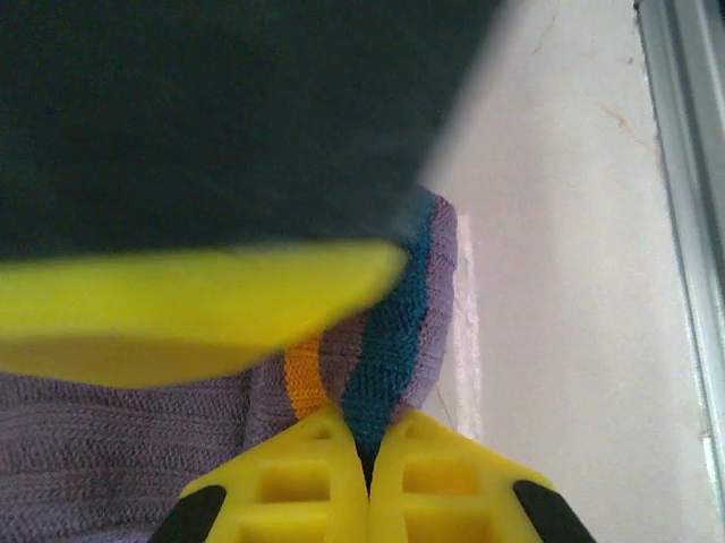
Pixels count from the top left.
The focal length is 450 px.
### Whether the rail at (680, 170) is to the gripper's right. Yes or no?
Yes

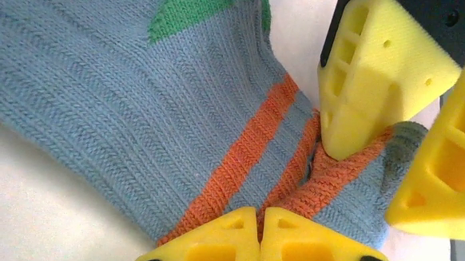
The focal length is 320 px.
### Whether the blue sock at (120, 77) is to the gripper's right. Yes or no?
No

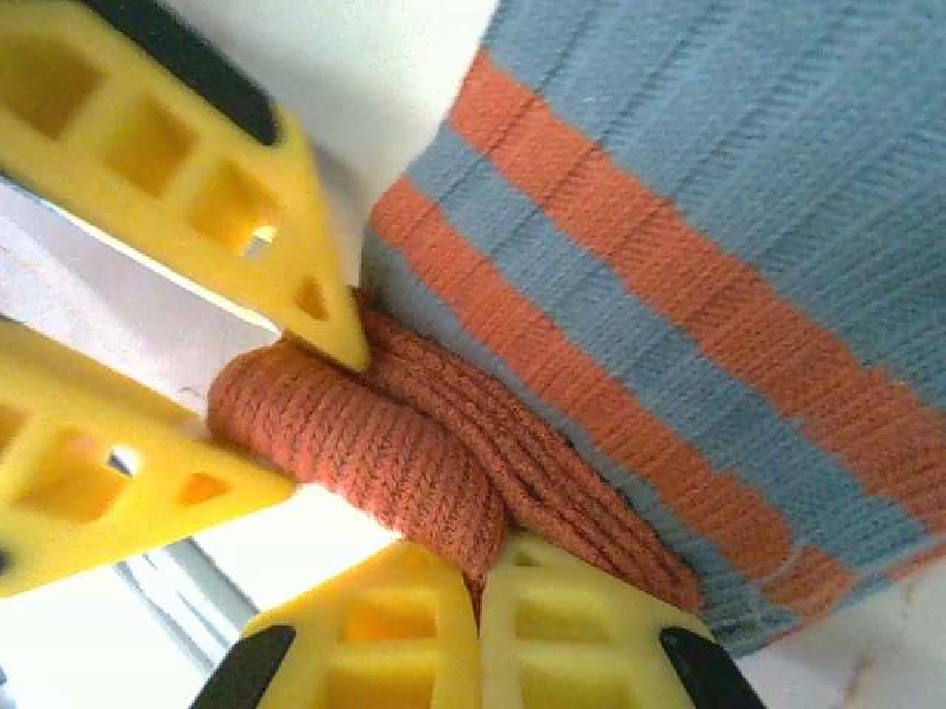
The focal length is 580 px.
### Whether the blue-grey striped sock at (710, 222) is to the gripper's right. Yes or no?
Yes

